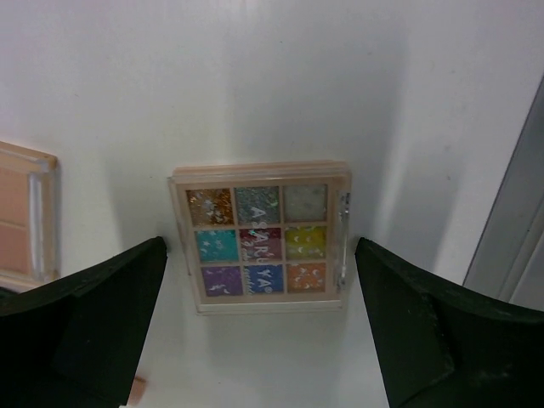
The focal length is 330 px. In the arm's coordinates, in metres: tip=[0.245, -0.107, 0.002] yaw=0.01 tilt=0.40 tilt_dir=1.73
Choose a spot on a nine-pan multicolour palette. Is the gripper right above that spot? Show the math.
Nine-pan multicolour palette: at (259, 238)
Going straight down, the gripper lands at: (260, 245)
Gap right in the picture ≈ 0.000 m
Gap up in the picture ≈ 0.004 m
Picture right, in the arm's axes = (cos(yaw), sin(yaw)) = (cos(0.01), sin(0.01)) = (1.000, 0.010)
Picture up, in the arm's axes = (-sin(yaw), cos(yaw)) = (-0.010, 1.000)
Move = gap right × picture right + gap up × picture up = 0.000 × (1.000, 0.010) + 0.004 × (-0.010, 1.000) = (0.000, 0.004) m
New position = tip + move = (0.245, -0.107) + (0.000, 0.004) = (0.245, -0.103) m
Length of the move = √(0.000² + 0.004²) = 0.004 m
Lined up (within 0.02 m)? 0.004 < 0.02, so yes
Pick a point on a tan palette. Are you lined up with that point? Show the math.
Tan palette: at (21, 217)
Going straight down, the gripper lands at: (260, 245)
Gap right in the picture ≈ -0.102 m
Gap up in the picture ≈ 0.016 m
Picture right, in the arm's axes = (cos(yaw), sin(yaw)) = (cos(0.01), sin(0.01)) = (1.000, 0.010)
Picture up, in the arm's axes = (-sin(yaw), cos(yaw)) = (-0.010, 1.000)
Move = gap right × picture right + gap up × picture up = -0.102 × (1.000, 0.010) + 0.016 × (-0.010, 1.000) = (-0.102, 0.015) m
New position = tip + move = (0.245, -0.107) + (-0.102, 0.015) = (0.143, -0.092) m
Length of the move = √((-0.102)² + 0.015²) = 0.103 m
Lined up (within 0.02 m)? 0.103 ≥ 0.02, so no
